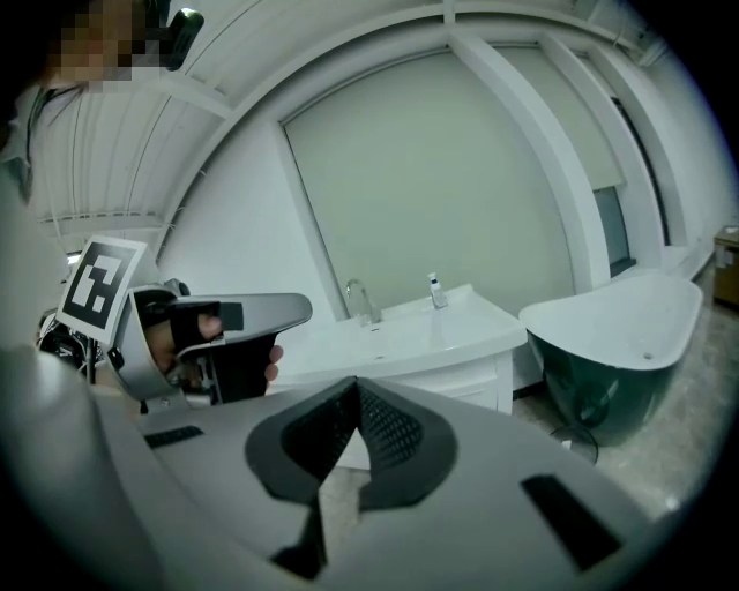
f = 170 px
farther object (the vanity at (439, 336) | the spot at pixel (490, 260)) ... spot at pixel (490, 260)
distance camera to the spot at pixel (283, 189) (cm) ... 93.4
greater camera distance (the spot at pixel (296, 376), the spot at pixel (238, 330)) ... spot at pixel (296, 376)
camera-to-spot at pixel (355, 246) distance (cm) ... 103.4
